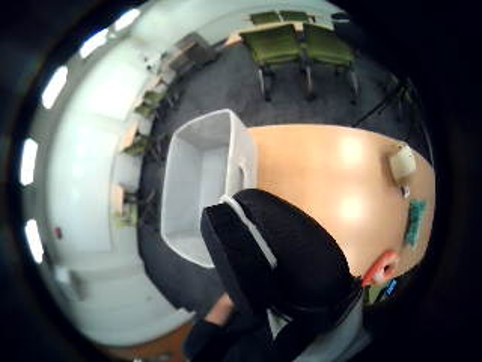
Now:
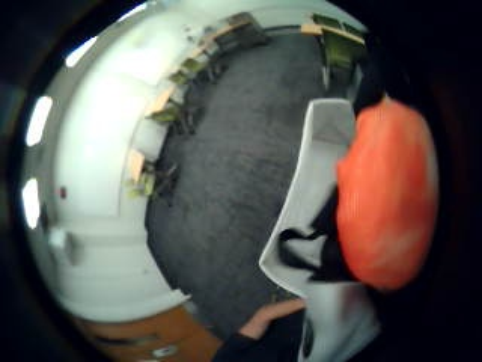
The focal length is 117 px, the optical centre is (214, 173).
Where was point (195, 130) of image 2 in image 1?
[164, 156]
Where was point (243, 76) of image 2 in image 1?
[198, 97]
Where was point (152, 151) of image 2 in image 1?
[132, 182]
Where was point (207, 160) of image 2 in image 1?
hidden
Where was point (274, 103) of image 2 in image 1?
hidden
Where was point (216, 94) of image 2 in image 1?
[178, 119]
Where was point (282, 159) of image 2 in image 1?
hidden
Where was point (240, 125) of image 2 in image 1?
hidden
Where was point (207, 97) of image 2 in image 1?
[171, 123]
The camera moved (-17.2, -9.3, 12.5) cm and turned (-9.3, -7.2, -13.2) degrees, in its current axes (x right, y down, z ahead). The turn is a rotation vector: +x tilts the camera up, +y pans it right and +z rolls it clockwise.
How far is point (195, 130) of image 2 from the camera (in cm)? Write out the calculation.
Same point in image 1: (164, 156)
Lens distortion: small
With the camera's turn undone = (164, 156) rotated by (9.3, 7.2, 13.2) degrees = (186, 128)
Parallax in x = 186 − 195 = -9 px, too small to triangulate
Depth ≈ 183.3 cm
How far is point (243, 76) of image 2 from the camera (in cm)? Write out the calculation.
Same point in image 1: (198, 97)
Lens distortion: too large to triangulate
Depth ≈ 140.5 cm
